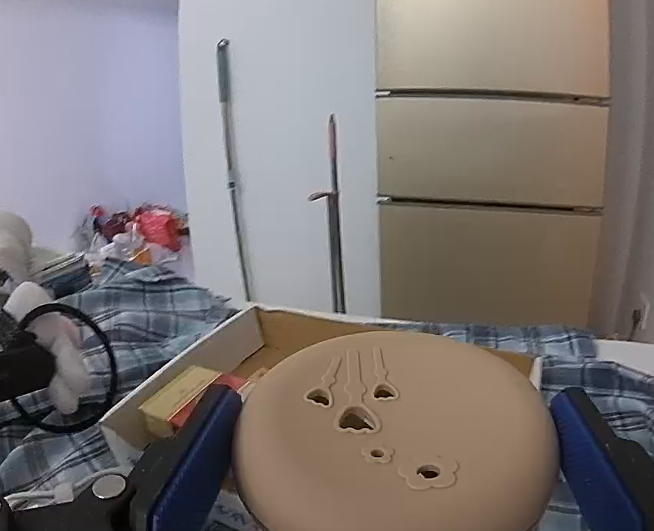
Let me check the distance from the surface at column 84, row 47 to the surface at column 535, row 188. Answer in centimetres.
298.3
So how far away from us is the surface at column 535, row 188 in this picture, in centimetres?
96.2
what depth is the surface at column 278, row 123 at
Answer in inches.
65.9
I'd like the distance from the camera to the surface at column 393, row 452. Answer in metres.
0.094
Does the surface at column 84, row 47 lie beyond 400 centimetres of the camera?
no
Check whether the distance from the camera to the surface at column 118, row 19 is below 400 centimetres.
yes
